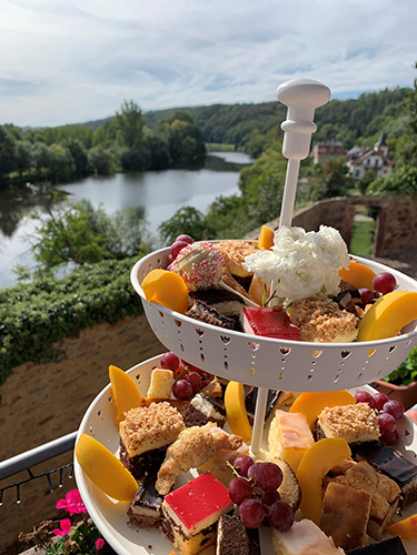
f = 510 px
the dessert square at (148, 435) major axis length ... 5.8 centimeters
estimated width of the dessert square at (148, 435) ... 3.9 centimeters
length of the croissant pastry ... 6.4 centimeters
